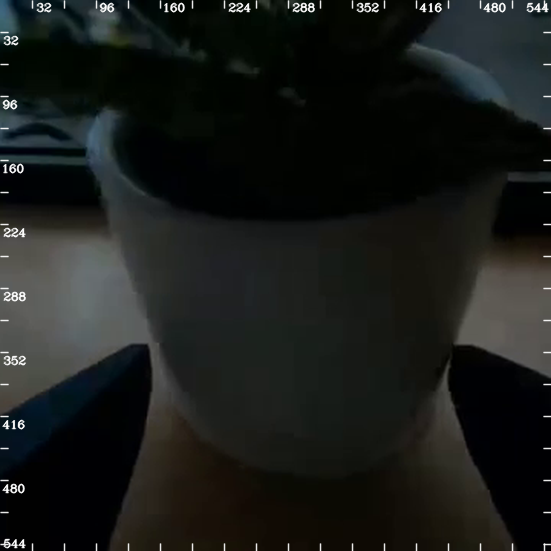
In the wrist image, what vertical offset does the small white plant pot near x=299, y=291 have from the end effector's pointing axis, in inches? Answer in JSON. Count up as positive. {"up_in": 1.1}
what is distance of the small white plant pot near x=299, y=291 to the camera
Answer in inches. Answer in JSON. {"result_in": 2.9}
